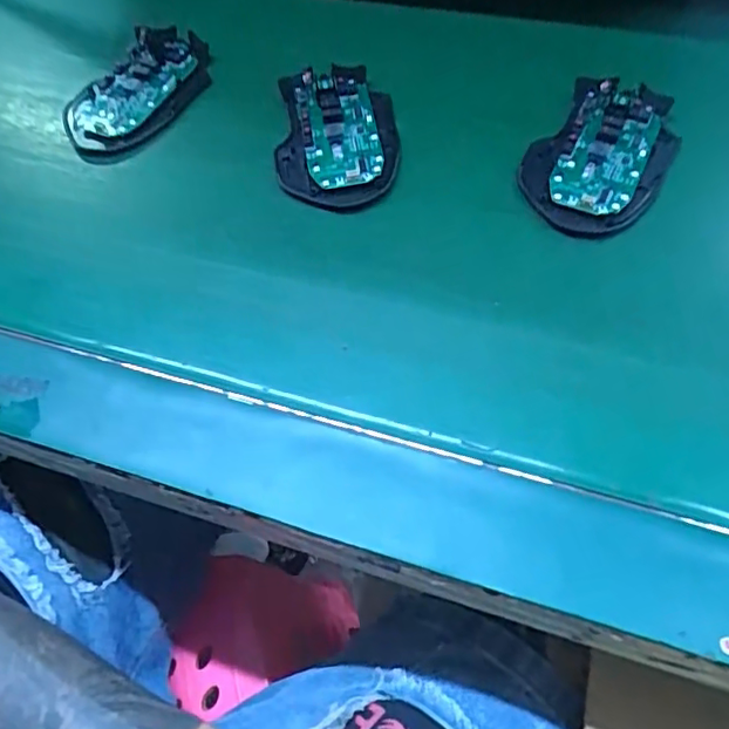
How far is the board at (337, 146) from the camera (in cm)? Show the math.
Endpoints: (337, 65), (337, 211)
Physical size ≈ 9.1 cm
Size in the image = 211 - 65 = 146 px
Focal length ≈ 650 px
Distance from the camera = focal length * physical size / size in the image = 650 * 9.1 / 146 = 40.5 cm
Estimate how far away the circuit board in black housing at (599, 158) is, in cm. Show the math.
Endpoints: (652, 90), (554, 228)
Physical size ≈ 9.8 cm
Size in the image = sqrt((652 - 554)^2 + (228 - 90)^2) = 169 px
Distance from the camera = focal length * physical size / size in the image = 650 * 9.8 / 169 = 37.7 cm
